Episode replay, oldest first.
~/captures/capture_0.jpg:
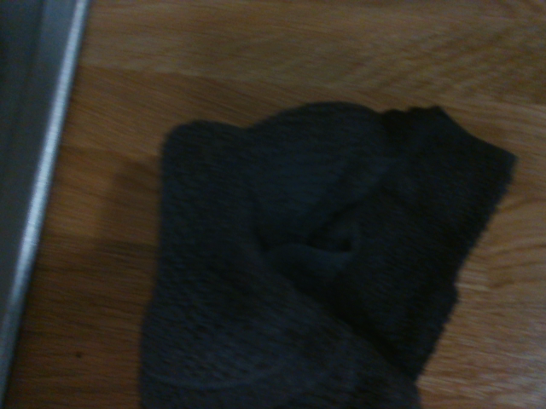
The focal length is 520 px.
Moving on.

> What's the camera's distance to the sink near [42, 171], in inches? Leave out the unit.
11.7
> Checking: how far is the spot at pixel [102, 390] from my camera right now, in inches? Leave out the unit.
10.6
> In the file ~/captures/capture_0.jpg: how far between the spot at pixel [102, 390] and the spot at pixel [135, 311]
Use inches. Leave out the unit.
1.7
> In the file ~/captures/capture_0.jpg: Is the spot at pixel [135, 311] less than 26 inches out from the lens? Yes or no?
Yes.
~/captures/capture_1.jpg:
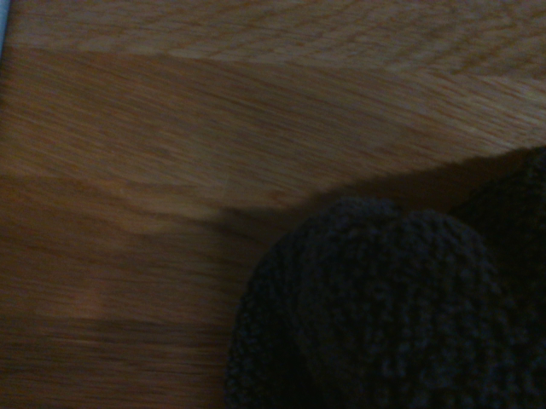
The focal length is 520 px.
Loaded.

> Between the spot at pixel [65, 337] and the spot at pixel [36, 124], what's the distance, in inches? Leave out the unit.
3.2
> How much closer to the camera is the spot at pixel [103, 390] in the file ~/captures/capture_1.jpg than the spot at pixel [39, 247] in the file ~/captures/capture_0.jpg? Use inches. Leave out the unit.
4.2
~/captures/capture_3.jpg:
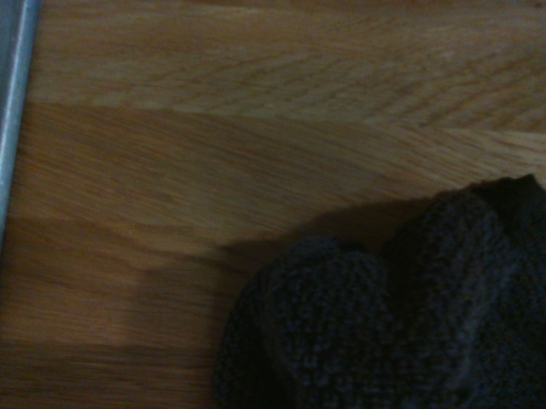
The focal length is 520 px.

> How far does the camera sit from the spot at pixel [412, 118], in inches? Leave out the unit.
9.5
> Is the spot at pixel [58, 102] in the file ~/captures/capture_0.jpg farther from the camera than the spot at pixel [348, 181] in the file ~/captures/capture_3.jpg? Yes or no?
Yes.
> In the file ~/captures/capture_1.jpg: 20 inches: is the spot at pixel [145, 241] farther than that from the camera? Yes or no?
No.
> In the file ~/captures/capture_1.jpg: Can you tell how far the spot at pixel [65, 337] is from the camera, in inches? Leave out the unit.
7.4
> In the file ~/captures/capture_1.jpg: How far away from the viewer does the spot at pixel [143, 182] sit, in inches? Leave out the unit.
7.9
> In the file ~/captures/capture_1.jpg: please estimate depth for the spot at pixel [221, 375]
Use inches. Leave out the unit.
7.4
